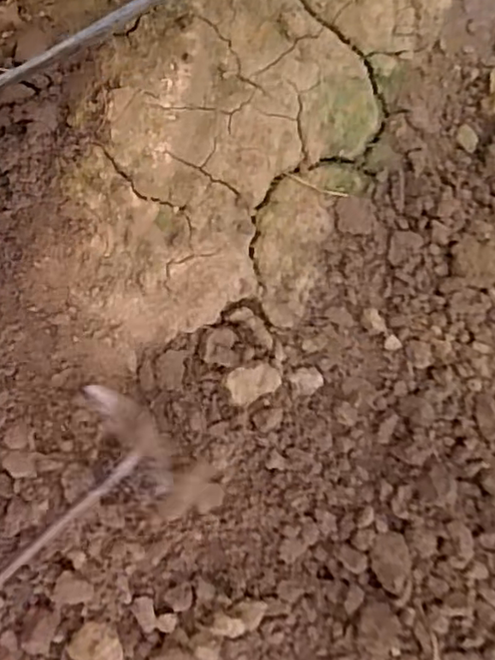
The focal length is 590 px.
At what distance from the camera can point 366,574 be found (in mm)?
642

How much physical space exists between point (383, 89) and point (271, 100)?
0.12 metres

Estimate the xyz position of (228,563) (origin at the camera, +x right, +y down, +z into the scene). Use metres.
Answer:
(-0.028, 0.195, 0.613)

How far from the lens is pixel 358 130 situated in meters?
0.61

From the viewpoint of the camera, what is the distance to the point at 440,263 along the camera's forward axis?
2.114 ft

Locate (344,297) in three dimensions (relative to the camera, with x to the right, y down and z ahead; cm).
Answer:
(8.7, -4.2, 61.6)

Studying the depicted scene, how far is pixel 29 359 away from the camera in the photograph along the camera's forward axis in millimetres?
540

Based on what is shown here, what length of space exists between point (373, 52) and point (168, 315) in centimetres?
34.8

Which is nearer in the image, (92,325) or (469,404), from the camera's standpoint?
(92,325)

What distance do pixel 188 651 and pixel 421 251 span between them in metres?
0.41

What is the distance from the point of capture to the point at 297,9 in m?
0.59

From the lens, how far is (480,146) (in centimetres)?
64.9

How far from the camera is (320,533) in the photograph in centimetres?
62.8

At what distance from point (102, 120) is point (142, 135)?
4.5 centimetres

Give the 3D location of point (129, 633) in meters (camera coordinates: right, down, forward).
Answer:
(-0.112, 0.250, 0.590)

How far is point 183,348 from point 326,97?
0.29 meters

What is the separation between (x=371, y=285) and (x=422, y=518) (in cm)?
20.8

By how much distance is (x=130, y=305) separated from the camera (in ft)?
1.81

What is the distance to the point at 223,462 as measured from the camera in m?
0.61
